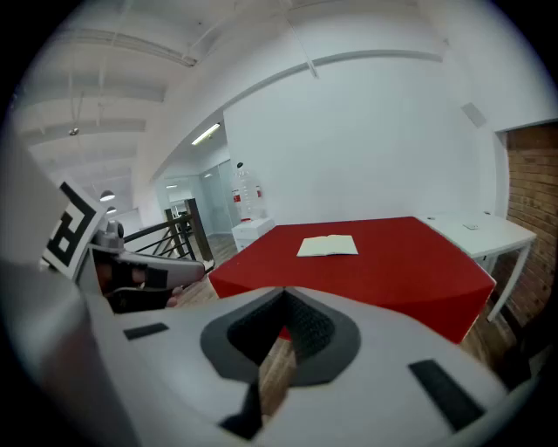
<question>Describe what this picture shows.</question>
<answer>A wide-angle view over a pale gripper shows an open book with light pages on a red-topped table in a white-walled room, with a white table and a patch of brick wall to the right.</answer>
<question>The surface at (320, 186) or the notebook at (329, 246): which one is farther away from the camera? Answer in a sentence.</question>
<answer>Of the two, the surface at (320, 186) and the notebook at (329, 246), the farther is the surface at (320, 186).</answer>
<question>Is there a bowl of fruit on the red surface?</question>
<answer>No, there is no bowl of fruit on it.</answer>
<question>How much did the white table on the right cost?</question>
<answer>The photo can't tell us what the white table cost.</answer>
